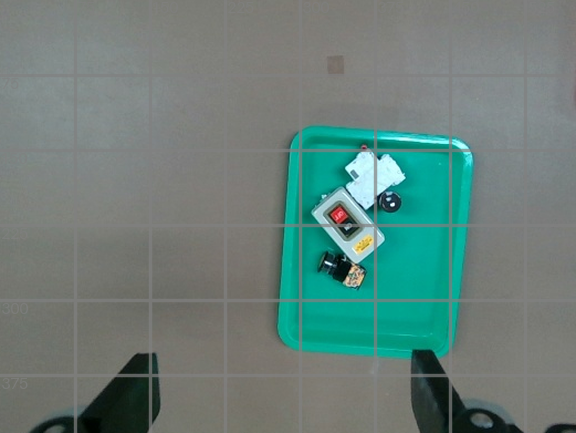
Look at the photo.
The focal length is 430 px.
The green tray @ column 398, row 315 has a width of 0.265m.
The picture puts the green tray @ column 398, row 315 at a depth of 0.655m.
